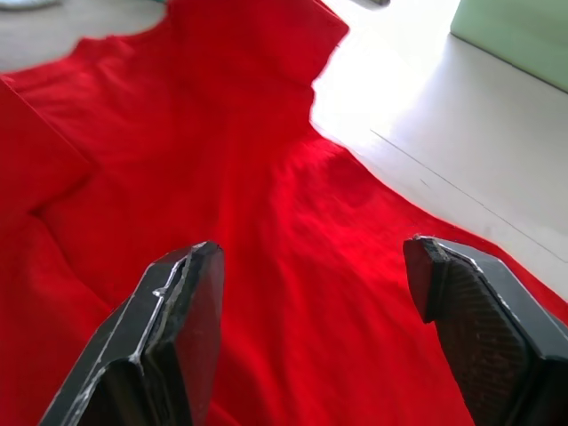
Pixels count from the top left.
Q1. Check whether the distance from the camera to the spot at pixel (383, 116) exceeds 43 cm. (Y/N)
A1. N

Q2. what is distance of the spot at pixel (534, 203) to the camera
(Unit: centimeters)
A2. 24.0 cm

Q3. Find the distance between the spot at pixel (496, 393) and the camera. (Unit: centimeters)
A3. 6.3 cm

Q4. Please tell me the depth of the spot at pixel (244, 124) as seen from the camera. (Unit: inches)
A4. 9.2 in

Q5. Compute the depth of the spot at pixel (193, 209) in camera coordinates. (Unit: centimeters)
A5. 18.6 cm

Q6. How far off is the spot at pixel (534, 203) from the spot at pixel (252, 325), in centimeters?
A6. 21.6 cm

